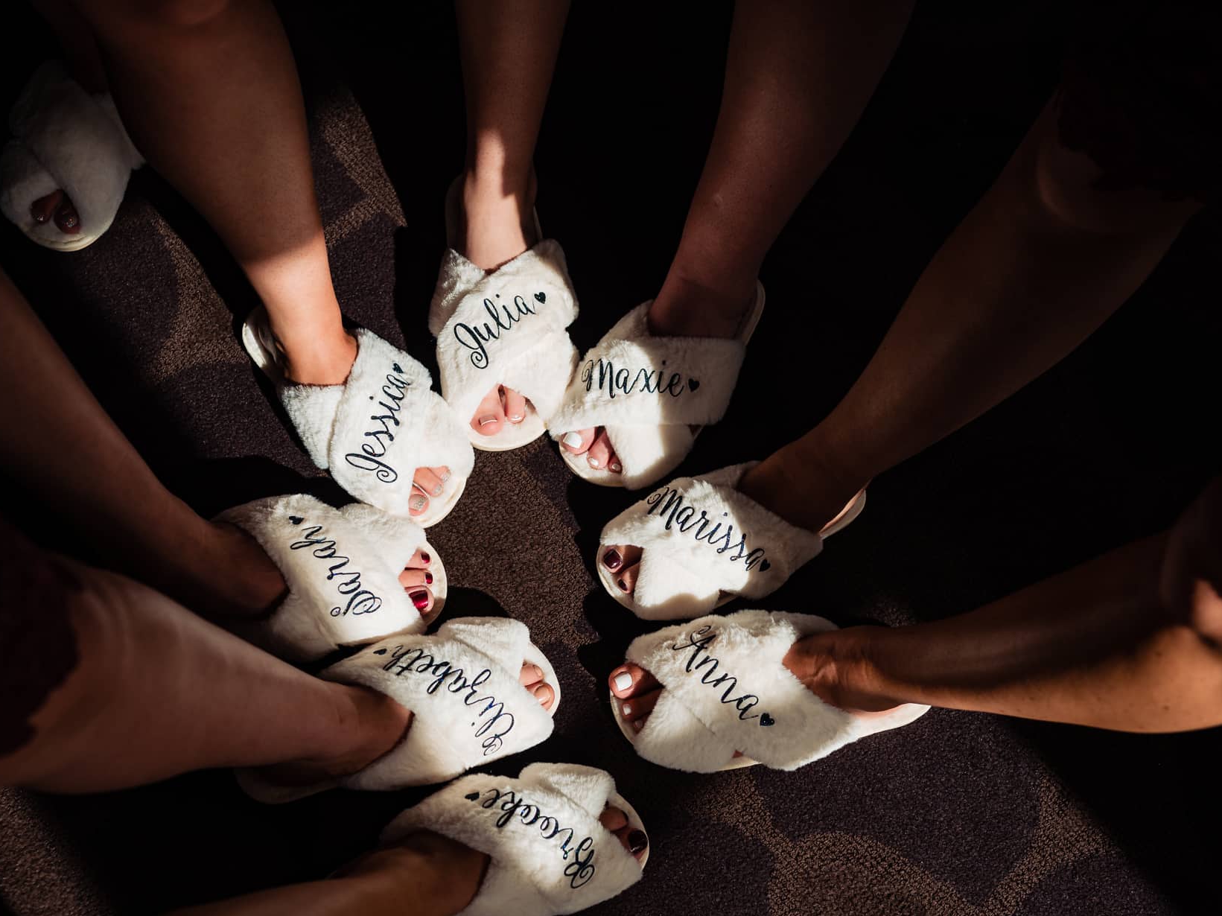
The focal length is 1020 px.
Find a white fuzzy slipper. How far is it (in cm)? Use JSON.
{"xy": [442, 706], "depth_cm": 74.4}
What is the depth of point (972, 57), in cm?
92.6
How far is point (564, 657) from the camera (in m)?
0.862
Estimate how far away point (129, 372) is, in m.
0.903
